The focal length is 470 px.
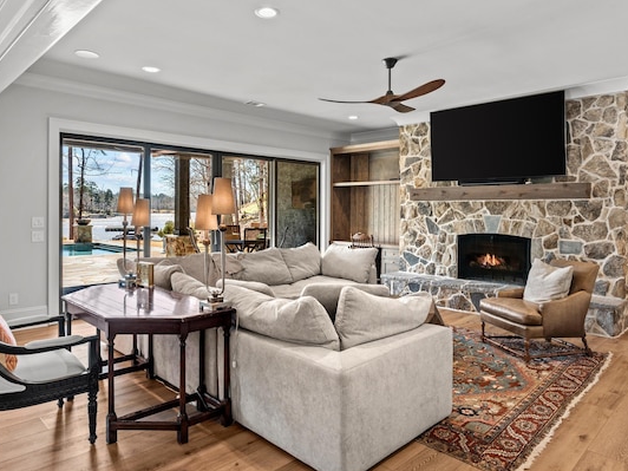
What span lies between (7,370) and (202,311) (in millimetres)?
1006

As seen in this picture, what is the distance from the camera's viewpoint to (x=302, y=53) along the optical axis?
13.8 feet

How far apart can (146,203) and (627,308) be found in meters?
5.22

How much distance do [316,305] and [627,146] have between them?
4.54 metres

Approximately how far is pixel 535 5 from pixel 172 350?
3445 millimetres

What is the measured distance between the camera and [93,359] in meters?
2.57

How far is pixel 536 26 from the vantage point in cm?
360

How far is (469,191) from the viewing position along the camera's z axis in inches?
244

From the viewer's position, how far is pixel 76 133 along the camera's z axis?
5277mm

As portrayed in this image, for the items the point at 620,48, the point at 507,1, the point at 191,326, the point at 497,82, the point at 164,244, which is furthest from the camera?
the point at 164,244

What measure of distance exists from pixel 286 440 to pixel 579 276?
3.47 meters

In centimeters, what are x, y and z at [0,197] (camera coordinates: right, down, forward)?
(-325, -39, 478)

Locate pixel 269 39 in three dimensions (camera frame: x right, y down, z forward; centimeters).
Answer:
(-36, -161, 384)

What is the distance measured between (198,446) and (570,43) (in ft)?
13.7

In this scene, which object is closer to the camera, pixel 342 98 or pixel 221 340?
pixel 221 340

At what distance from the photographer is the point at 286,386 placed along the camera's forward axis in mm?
2398

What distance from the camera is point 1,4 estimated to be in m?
2.86

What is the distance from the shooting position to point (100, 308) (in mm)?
2768

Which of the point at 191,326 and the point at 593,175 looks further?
the point at 593,175

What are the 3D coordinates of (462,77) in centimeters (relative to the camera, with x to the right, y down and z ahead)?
(155, -166, 495)

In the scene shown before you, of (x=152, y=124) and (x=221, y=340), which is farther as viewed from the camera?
(x=152, y=124)

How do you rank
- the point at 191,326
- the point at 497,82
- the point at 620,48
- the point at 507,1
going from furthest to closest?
the point at 497,82, the point at 620,48, the point at 507,1, the point at 191,326

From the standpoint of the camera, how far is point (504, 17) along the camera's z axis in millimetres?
3427
